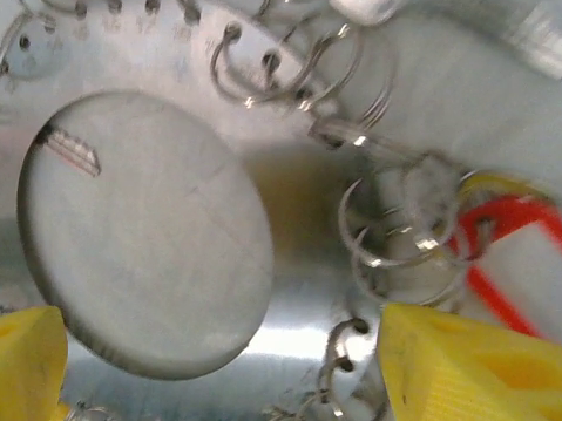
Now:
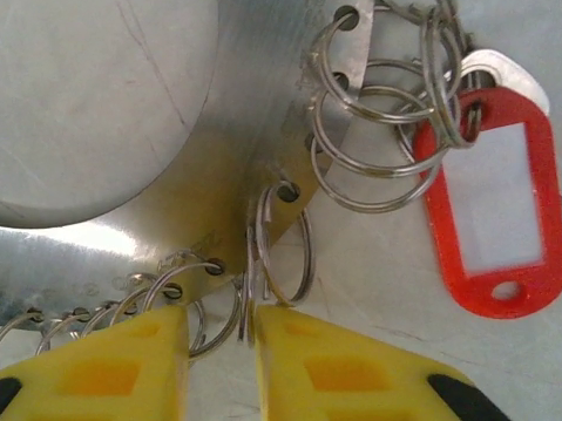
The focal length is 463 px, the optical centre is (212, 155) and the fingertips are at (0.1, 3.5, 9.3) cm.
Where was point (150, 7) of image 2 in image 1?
[221, 201]
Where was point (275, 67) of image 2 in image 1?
[312, 220]
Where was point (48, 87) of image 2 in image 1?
[174, 270]
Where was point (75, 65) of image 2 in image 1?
[186, 250]
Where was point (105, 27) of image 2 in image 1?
[197, 221]
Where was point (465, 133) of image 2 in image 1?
[473, 248]
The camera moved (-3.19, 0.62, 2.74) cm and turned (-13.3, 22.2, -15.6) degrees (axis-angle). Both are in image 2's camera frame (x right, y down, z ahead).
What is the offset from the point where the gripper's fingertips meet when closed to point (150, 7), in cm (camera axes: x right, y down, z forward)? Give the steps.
Same point in image 1: (221, 201)
Lens distortion: small
Corrected for the turn = (221, 201) rotated by (13.3, -22.2, 15.6) degrees = (36, 67)
Disparity in x = 36 − 150 = -114 px
Pixels from centre = 36 − 212 = -176 px
Depth = (focal length × move right − pixels from centre × move ahead) ÷ disparity = (463 × (-3.19) − (-176) × 2.74) ÷ (-114) = (-1476.97 − (-482.24)) ÷ (-114) = -994.73 ÷ (-114) = 8.7 cm
Right of the camera = (x − centre x) × depth ÷ focal length = (150 − 212) × 8.7 ÷ 463 = -1.2 cm
Down from the camera = (y − centre y) × depth ÷ focal length = (7 − 155) × 8.7 ÷ 463 = -2.8 cm
From the fingertips = (right, down, depth) − fingertips = (-1.2, -2.8, 8.7) − (0.1, 3.5, 9.3) = (-1.3, -6.3, -0.6) cm
Between the fingers? no
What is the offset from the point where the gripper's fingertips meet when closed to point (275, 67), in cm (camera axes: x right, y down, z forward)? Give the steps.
Same point in image 1: (312, 220)
Lens distortion: small
Corrected for the turn = (312, 220) rotated by (13.3, -22.2, 15.6) degrees = (125, 112)
Disparity in x = 125 − 275 = -150 px
Pixels from centre = 125 − 212 = -87 px
Depth = (focal length × move right − pixels from centre × move ahead) ÷ disparity = (463 × (-3.19) − (-87) × 2.74) ÷ (-150) = (-1476.97 − (-238.38)) ÷ (-150) = -1238.59 ÷ (-150) = 8.3 cm
Right of the camera = (x − centre x) × depth ÷ focal length = (275 − 212) × 8.3 ÷ 463 = 1.1 cm
Down from the camera = (y − centre y) × depth ÷ focal length = (67 − 155) × 8.3 ÷ 463 = -1.6 cm
From the fingertips = (right, down, depth) − fingertips = (1.1, -1.6, 8.3) − (0.1, 3.5, 9.3) = (1.0, -5.1, -1.0) cm
Between the fingers? no
